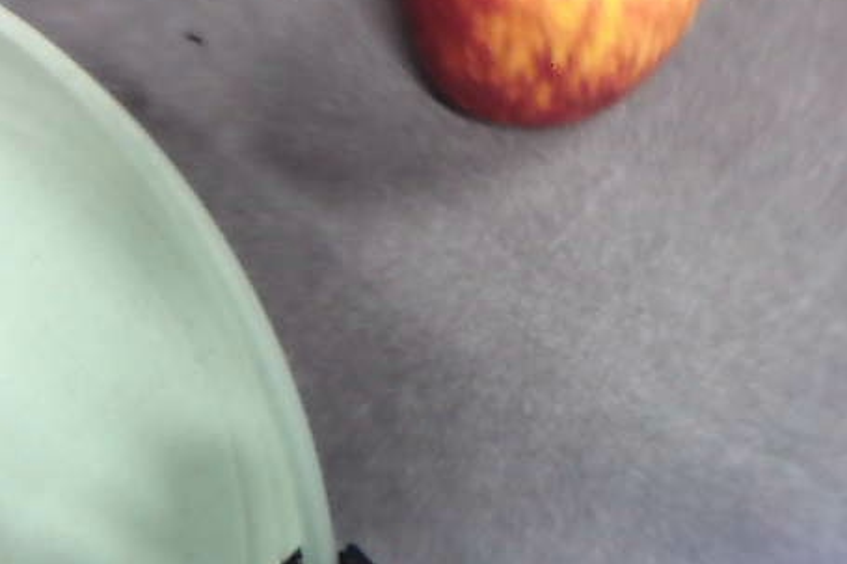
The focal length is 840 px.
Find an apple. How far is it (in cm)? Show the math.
Pixel: (525, 40)
Endpoints: (414, 40), (678, 40)
Apparent size = 678 - 414 = 264 px
Actual size ≈ 6.2 cm
Distance from the camera = focal length * actual size / apparent size = 840 * 6.2 / 264 = 19.7 cm
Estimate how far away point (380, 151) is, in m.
0.23
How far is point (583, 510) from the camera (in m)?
0.21
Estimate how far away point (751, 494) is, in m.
0.20
